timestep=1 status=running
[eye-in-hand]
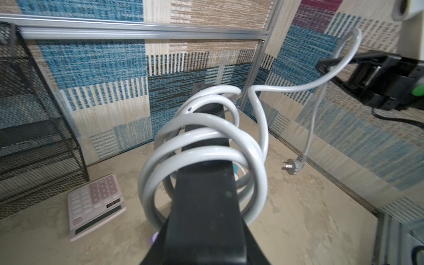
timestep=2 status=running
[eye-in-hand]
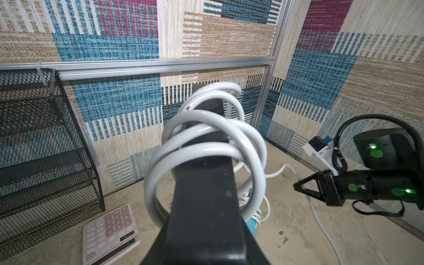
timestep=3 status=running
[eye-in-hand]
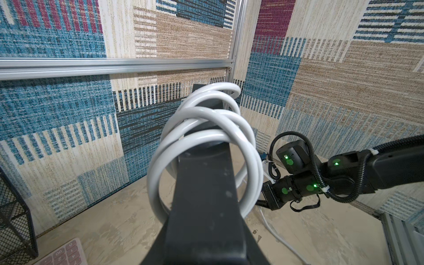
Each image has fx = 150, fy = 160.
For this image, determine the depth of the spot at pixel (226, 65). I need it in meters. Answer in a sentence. The camera is 0.689m from the spot at pixel (226, 65).
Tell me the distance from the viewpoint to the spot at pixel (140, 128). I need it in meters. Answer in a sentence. It's about 0.496m away.
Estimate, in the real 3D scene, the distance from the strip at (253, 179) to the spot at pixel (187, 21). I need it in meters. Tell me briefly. Approximately 0.540m.
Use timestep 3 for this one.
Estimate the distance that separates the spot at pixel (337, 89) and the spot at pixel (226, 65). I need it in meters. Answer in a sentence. The distance is about 0.429m.
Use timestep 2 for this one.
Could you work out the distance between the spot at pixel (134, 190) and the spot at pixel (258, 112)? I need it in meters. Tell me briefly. Roughly 0.701m.
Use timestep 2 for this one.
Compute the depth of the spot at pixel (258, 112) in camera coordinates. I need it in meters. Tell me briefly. Estimated at 0.845m.
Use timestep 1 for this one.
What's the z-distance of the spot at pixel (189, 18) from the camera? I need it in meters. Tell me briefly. 0.441m or so.
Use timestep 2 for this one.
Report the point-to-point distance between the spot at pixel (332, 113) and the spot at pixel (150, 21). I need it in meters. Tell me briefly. Best guess: 0.711m.
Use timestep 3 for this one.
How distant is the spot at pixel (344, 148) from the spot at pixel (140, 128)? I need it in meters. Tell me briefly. Roughly 0.749m in a straight line.
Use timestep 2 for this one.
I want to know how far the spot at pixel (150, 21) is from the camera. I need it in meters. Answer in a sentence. I'd estimate 0.359m.
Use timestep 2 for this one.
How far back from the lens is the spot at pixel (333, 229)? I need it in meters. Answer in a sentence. It's about 0.456m away.
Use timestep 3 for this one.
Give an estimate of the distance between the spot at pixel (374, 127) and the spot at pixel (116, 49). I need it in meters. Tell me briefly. 0.808m or so.
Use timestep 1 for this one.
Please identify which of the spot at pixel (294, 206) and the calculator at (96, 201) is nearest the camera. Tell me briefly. the calculator at (96, 201)
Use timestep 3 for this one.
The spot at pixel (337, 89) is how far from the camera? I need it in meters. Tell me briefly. Around 0.524m.
